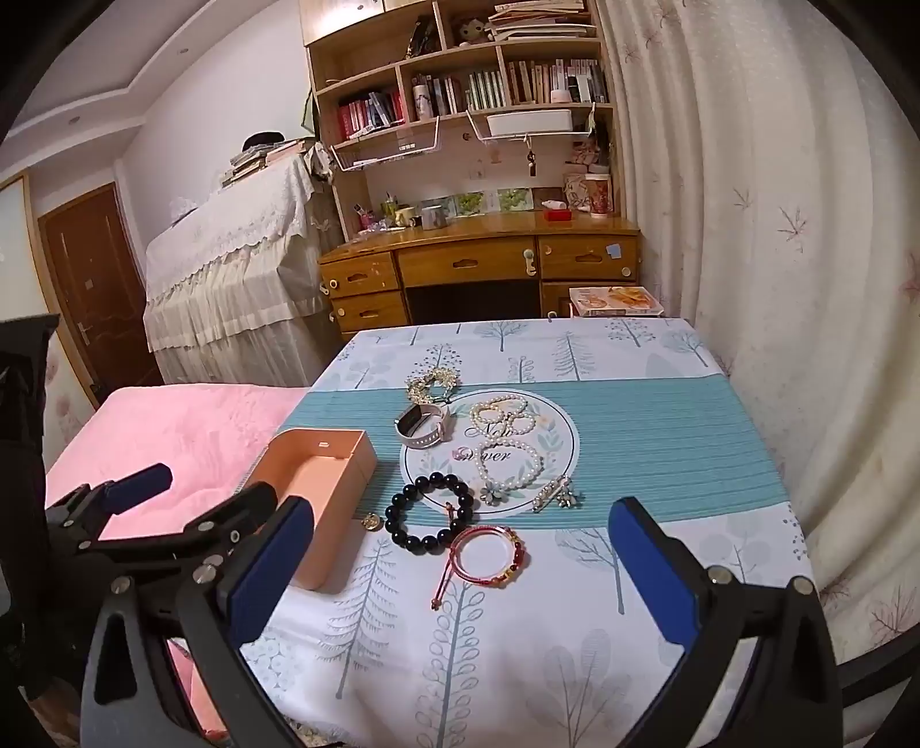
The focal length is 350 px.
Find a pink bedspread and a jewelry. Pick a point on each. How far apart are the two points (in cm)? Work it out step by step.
Pink bedspread: pixel (209, 432), depth ≈ 73.3 cm
Jewelry: pixel (496, 489), depth ≈ 34.0 cm
Difference across the image ≈ 68.4 cm
Depth difference = 73.3 − 34.0 = 39.3 cm
Straight-line distance = √(difference across the image² + depth difference²) = √(68.4² + 39.3²) = 78.9 cm
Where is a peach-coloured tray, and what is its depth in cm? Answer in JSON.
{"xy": [324, 466], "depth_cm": 40.2}
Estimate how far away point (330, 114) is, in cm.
109.6
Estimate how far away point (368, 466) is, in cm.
37.7
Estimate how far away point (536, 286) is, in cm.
115.3
